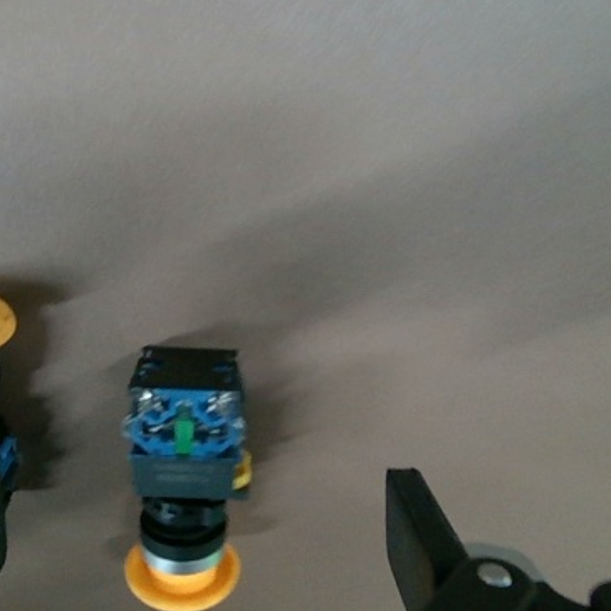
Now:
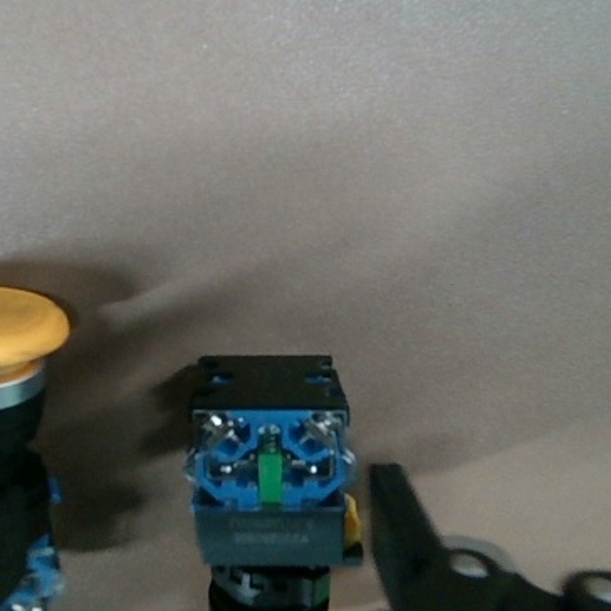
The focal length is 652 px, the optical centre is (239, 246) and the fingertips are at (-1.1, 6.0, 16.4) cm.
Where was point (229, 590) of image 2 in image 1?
[153, 514]
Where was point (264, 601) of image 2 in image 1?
[177, 522]
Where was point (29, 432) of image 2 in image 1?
out of view
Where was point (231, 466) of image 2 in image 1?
[156, 427]
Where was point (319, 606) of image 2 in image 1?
[217, 527]
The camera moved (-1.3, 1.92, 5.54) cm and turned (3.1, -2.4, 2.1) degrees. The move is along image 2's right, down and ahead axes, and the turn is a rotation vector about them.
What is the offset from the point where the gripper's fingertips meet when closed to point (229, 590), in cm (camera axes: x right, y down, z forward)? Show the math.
Match in image 1: (153, 514)
Lens distortion: small
With the camera's turn undone = (153, 514) rotated by (-3.1, 2.4, -2.1) degrees = (190, 557)
Disparity in x = 190 - 229 = -39 px
Pixels from centre = 190 - 239 = -49 px
Depth = (focal length · move right - pixels from centre · move ahead) / disparity = (652 · (-1.3) - (-49) · 5.54) / (-39) = (-847.6 - (-271.46)) / (-39) = -576.14 / (-39) = 14.8 cm
Right of the camera = (x - centre x) · depth / focal length = (229 - 239) · 14.8 / 652 = -0.2 cm
Down from the camera = (y - centre y) · depth / focal length = (590 - 246) · 14.8 / 652 = 7.8 cm
Offset = (right, down, depth) - fingertips = (-0.2, 7.8, 14.8) - (-1.1, 6.0, 16.4) = (0.9, 1.8, -1.6) cm
Would closing now pinch that exact spot? maybe
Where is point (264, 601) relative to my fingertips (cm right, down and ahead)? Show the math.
Match in image 1: (177, 522)
Lens distortion: small
With the camera's turn undone = (177, 522) rotated by (-3.1, 2.4, -2.1) degrees = (214, 565)
Disparity in x = 214 - 264 = -50 px
Pixels from centre = 214 - 239 = -25 px
Depth = (focal length · move right - pixels from centre · move ahead) / disparity = (652 · (-1.3) - (-25) · 5.54) / (-50) = (-847.6 - (-138.5)) / (-50) = -709.1 / (-50) = 14.2 cm
Right of the camera = (x - centre x) · depth / focal length = (264 - 239) · 14.2 / 652 = 0.5 cm
Down from the camera = (y - centre y) · depth / focal length = (601 - 246) · 14.2 / 652 = 7.7 cm
Offset = (right, down, depth) - fingertips = (0.5, 7.7, 14.2) - (-1.1, 6.0, 16.4) = (1.6, 1.7, -2.2) cm
Would closing now pinch that exact spot? maybe
